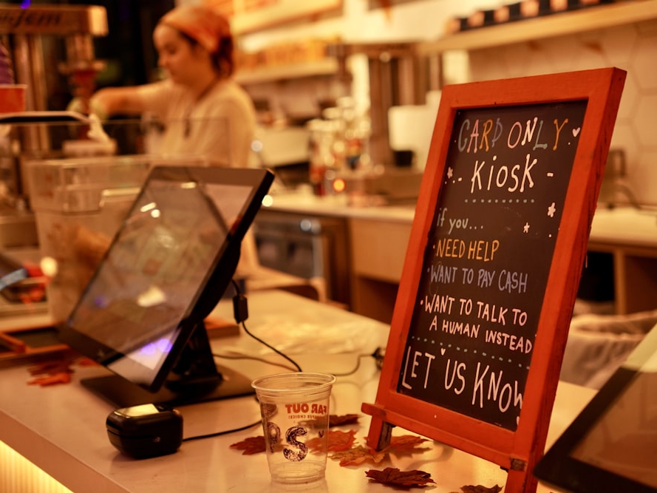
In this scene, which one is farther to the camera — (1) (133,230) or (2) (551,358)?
(1) (133,230)

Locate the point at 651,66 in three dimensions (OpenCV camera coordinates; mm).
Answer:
(1162, -646, 3349)

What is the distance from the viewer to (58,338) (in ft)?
5.35

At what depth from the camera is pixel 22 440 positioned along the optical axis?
124 cm

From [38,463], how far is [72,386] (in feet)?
0.89

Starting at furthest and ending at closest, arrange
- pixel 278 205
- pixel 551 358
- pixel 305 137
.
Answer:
pixel 305 137 > pixel 278 205 > pixel 551 358

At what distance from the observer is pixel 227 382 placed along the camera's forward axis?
1396 millimetres

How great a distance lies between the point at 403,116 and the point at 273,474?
4.04m

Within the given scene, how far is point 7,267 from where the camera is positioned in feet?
6.38

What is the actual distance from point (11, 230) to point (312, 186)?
3.20 meters

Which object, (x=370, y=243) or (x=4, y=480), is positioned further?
(x=370, y=243)

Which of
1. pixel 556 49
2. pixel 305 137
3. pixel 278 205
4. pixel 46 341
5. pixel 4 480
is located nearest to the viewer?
pixel 4 480

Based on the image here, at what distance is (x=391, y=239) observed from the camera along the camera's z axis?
3.63 m

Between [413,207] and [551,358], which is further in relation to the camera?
[413,207]

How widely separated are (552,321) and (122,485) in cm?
49

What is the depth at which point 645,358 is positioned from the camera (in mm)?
814

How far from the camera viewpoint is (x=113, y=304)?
4.82ft

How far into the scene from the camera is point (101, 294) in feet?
5.02

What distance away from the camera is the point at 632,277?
266 cm

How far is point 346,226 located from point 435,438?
2957 millimetres

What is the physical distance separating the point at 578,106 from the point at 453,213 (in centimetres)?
20

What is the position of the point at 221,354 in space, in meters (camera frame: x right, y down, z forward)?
(-0.19, 0.19, 1.61)

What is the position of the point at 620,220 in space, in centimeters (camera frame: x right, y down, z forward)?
(95, -8, 304)
